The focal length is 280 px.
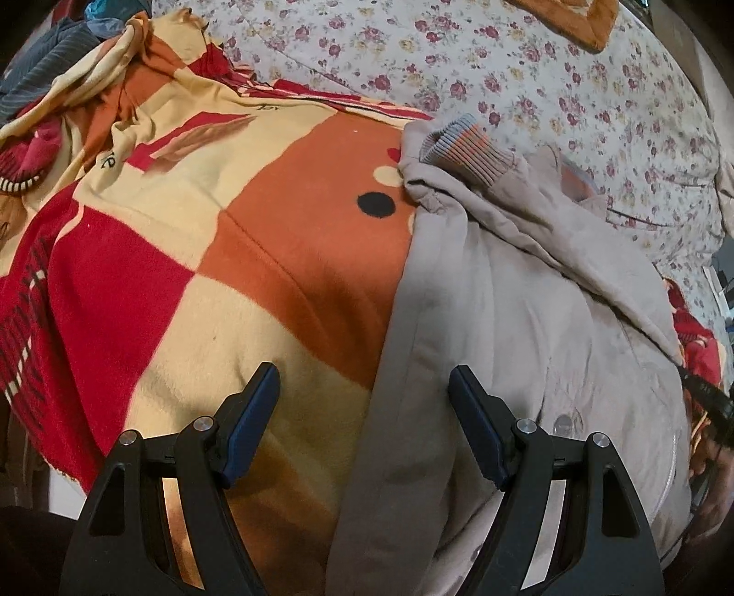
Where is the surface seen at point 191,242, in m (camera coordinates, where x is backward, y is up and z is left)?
(-0.136, 0.033, 0.097)

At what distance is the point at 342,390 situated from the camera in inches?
4.72

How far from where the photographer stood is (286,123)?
240 mm

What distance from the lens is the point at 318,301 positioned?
138mm

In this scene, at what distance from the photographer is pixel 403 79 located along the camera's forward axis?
0.314 metres

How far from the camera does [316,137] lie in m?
0.234

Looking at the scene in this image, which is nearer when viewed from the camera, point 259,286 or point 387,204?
point 259,286

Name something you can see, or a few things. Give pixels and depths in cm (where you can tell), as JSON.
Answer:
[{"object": "striped ribbed cuff", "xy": [463, 146], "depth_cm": 16.9}, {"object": "floral quilt", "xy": [504, 68]}, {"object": "beige zip jacket", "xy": [518, 321], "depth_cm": 14.4}]

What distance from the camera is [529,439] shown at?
2.55 inches

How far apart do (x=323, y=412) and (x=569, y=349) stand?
148 millimetres

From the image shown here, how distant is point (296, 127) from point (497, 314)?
24.7cm

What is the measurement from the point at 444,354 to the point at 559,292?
4.10 inches

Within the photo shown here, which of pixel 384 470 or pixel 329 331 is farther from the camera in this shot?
pixel 329 331

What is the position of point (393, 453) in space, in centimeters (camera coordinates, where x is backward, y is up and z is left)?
(-10.2, -6.1, -1.2)

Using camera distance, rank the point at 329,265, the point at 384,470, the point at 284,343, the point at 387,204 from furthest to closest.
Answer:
the point at 387,204, the point at 329,265, the point at 284,343, the point at 384,470

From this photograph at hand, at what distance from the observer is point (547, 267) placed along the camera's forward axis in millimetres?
170

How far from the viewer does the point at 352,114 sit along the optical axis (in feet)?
1.047

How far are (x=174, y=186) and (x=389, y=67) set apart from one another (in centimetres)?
35.1
